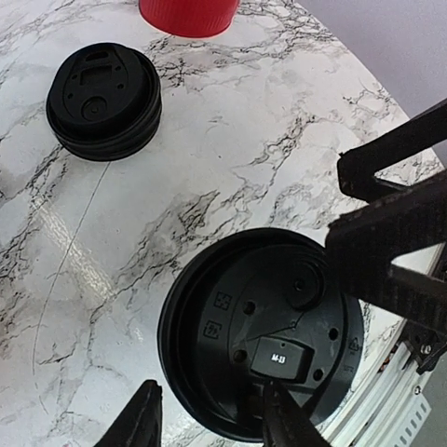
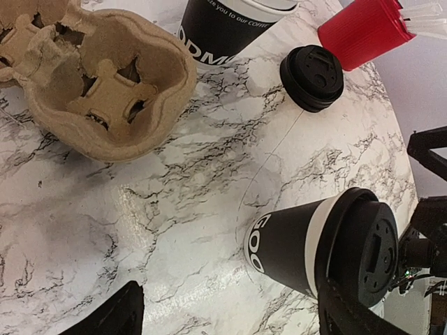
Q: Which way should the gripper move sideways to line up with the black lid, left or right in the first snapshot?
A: left
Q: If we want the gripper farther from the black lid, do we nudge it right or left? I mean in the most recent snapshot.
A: left
